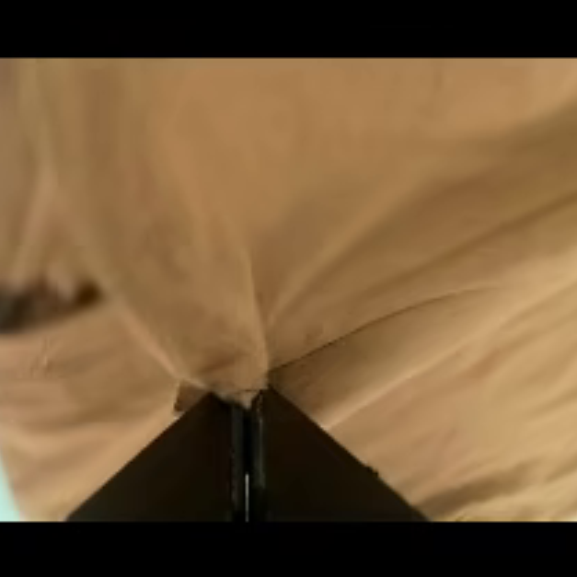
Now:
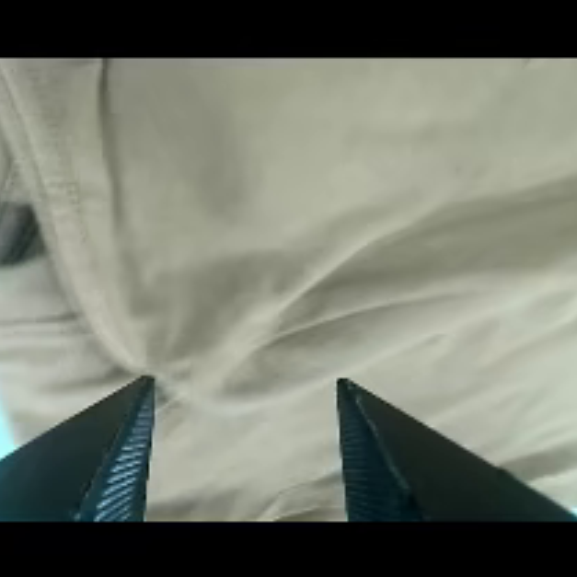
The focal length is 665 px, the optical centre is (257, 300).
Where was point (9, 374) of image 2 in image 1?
[8, 416]
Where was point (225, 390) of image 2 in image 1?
hidden
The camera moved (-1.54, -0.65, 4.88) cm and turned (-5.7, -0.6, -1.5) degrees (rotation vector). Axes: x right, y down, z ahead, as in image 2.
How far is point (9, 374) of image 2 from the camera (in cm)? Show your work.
Match in image 1: (8, 416)
Lens distortion: small
Without the rotation = (8, 416) rotated by (5.7, 0.6, 1.5) degrees = (17, 342)
Shift in y = 342 - 374 = -32 px
Pixels from centre = 342 - 300 = 42 px
Depth = (focal length · move down - pixels from centre · move ahead) / shift = (665 · (-0.65) - 42 · 4.88) / (-32) = (-432.25 - 204.96) / (-32) = -637.21 / (-32) = 19.9 cm
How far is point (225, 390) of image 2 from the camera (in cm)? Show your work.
Match in image 1: hidden, so can't triangulate
Estimated depth ≈ 24.2 cm
